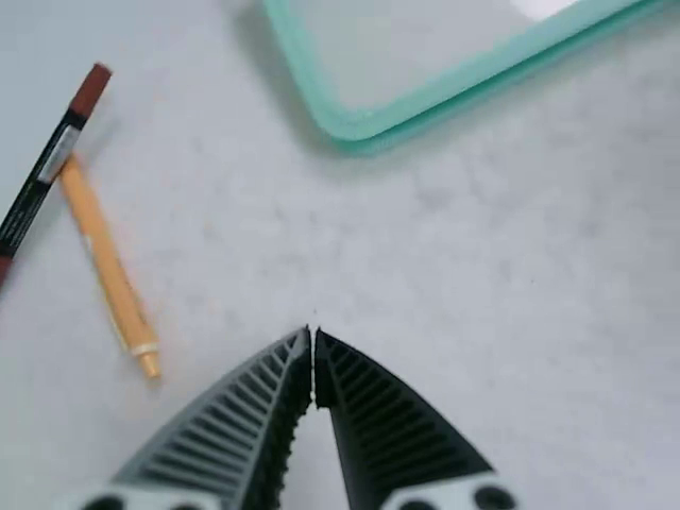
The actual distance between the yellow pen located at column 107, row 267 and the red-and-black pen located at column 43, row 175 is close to fifty-nine millimetres.
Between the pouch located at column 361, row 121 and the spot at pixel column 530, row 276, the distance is ninety-seven millimetres.
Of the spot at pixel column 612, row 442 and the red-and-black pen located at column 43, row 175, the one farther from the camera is the red-and-black pen located at column 43, row 175.
